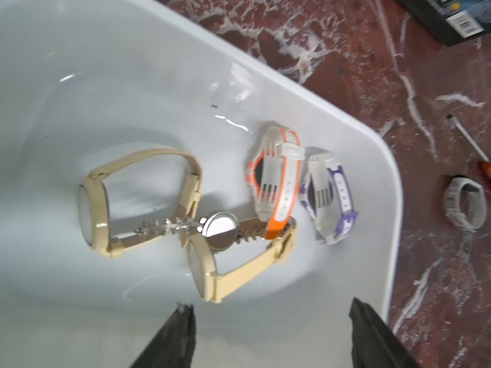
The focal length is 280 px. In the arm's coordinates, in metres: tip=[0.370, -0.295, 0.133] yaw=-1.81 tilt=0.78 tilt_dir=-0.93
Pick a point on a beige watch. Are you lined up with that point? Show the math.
Beige watch: pixel (207, 273)
Where the gripper would land if it went straight down: (206, 267)
Gap right in the picture ≈ 0.001 m
Gap up in the picture ≈ -0.003 m
Picture right, in the arm's axes = (cos(yaw), sin(yaw)) = (cos(-1.81), sin(-1.81)) = (-0.237, -0.972)
Picture up, in the arm's axes = (-sin(yaw), cos(yaw)) = (0.972, -0.237)
Move = gap right × picture right + gap up × picture up = 0.001 × (-0.237, -0.972) + (-0.003) × (0.972, -0.237) = (-0.003, 0.000) m
New position = tip + move = (0.370, -0.295) + (-0.003, 0.000) = (0.367, -0.295) m
Distance to move = √((-0.003)² + 0.000²) = 0.003 m
Lined up (within 0.02 m)? 0.003 < 0.02, so yes
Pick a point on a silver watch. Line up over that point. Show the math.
Silver watch: pixel (218, 232)
Where the gripper would land if it went straight down: (206, 267)
Gap right in the picture ≈ 0.016 m
Gap up in the picture ≈ 0.013 m
Picture right, in the arm's axes = (cos(yaw), sin(yaw)) = (cos(-1.81), sin(-1.81)) = (-0.237, -0.972)
Picture up, in the arm's axes = (-sin(yaw), cos(yaw)) = (0.972, -0.237)
Move = gap right × picture right + gap up × picture up = 0.016 × (-0.237, -0.972) + 0.013 × (0.972, -0.237) = (0.009, -0.019) m
New position = tip + move = (0.370, -0.295) + (0.009, -0.019) = (0.379, -0.314) m
Distance to move = √(0.009² + (-0.019)²) = 0.021 m
Already lined up (within 0.02 m)? 0.021 ≥ 0.02, so no
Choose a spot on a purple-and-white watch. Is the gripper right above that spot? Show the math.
Purple-and-white watch: pixel (329, 198)
Where the gripper would land if it went straight down: (206, 267)
Gap right in the picture ≈ 0.100 m
Gap up in the picture ≈ 0.033 m
Picture right, in the arm's axes = (cos(yaw), sin(yaw)) = (cos(-1.81), sin(-1.81)) = (-0.237, -0.972)
Picture up, in the arm's axes = (-sin(yaw), cos(yaw)) = (0.972, -0.237)
Move = gap right × picture right + gap up × picture up = 0.100 × (-0.237, -0.972) + 0.033 × (0.972, -0.237) = (0.008, -0.105) m
New position = tip + move = (0.370, -0.295) + (0.008, -0.105) = (0.378, -0.400) m
Distance to move = √(0.008² + (-0.105)²) = 0.105 m
Lined up (within 0.02 m)? 0.105 ≥ 0.02, so no
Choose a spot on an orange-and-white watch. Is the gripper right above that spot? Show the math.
Orange-and-white watch: pixel (274, 174)
Where the gripper would land if it went straight down: (206, 267)
Gap right in the picture ≈ 0.051 m
Gap up in the picture ≈ 0.049 m
Picture right, in the arm's axes = (cos(yaw), sin(yaw)) = (cos(-1.81), sin(-1.81)) = (-0.237, -0.972)
Picture up, in the arm's axes = (-sin(yaw), cos(yaw)) = (0.972, -0.237)
Move = gap right × picture right + gap up × picture up = 0.051 × (-0.237, -0.972) + 0.049 × (0.972, -0.237) = (0.036, -0.061) m
New position = tip + move = (0.370, -0.295) + (0.036, -0.061) = (0.406, -0.356) m
Distance to move = √(0.036² + (-0.061)²) = 0.071 m
Lined up (within 0.02 m)? 0.071 ≥ 0.02, so no
